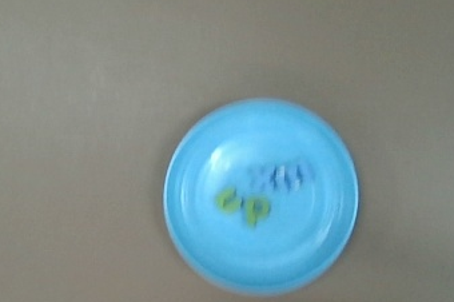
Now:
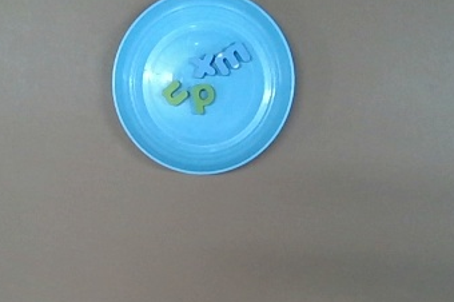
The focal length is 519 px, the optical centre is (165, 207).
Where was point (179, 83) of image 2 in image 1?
[234, 190]
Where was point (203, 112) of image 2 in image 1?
[254, 226]
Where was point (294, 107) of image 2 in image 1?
[351, 235]
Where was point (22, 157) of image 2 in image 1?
[58, 232]
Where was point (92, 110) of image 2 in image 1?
[140, 199]
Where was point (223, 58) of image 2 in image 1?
[285, 171]
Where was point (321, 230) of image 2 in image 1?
out of view
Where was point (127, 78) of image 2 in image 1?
[182, 173]
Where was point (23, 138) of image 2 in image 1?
[64, 214]
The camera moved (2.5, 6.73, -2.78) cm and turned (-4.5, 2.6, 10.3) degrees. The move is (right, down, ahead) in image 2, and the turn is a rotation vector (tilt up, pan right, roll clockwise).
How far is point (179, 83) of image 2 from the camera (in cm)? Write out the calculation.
Match in image 1: (234, 190)
Lens distortion: small
With the camera's turn undone = (234, 190) rotated by (4.5, -2.6, -10.3) degrees = (203, 139)
Disparity in y = 139 - 83 = 56 px
Pixels from centre = 139 - 207 = -68 px
Depth = (focal length · move down - pixels from centre · move ahead) / disparity = (519 · 6.73 - (-68) · (-2.78)) / 56 = (3492.87 - 189.04) / 56 = 3303.83 / 56 = 59.0 cm
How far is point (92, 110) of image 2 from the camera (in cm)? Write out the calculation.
Match in image 1: (140, 199)
Lens distortion: small
With the camera's turn undone = (140, 199) rotated by (4.5, -2.6, -10.3) degrees = (112, 165)
Disparity in y = 165 - 110 = 55 px
Pixels from centre = 165 - 207 = -42 px
Depth = (focal length · move down - pixels from centre · move ahead) / disparity = (519 · 6.73 - (-42) · (-2.78)) / 55 = (3492.87 - 116.76) / 55 = 3376.11 / 55 = 61.4 cm
